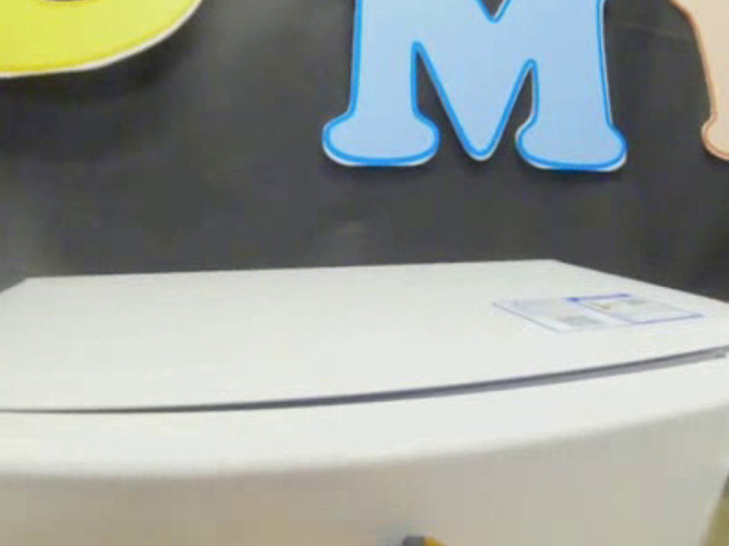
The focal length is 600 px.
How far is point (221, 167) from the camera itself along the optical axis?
49.9cm

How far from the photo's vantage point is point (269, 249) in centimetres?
51.5

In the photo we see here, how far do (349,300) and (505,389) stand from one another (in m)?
0.139

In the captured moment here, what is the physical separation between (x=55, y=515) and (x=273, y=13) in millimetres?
518

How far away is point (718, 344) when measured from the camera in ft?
0.673

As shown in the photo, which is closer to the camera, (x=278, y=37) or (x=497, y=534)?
(x=497, y=534)

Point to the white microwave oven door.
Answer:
[302, 528]

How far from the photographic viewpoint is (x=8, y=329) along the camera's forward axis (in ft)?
0.772

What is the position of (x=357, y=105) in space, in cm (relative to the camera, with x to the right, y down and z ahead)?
(-0.7, -18.0, 53.2)

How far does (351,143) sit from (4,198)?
322 millimetres

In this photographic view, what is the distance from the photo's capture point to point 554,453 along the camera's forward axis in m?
0.148

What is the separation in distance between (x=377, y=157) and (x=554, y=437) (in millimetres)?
431

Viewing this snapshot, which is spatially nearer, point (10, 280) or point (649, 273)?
point (10, 280)

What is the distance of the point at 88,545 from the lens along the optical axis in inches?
5.05

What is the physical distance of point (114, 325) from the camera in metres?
0.244

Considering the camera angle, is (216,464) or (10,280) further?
(10,280)

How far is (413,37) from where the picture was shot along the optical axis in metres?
0.545

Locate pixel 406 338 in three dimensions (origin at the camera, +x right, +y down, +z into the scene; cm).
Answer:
(1.6, 2.9, 22.6)
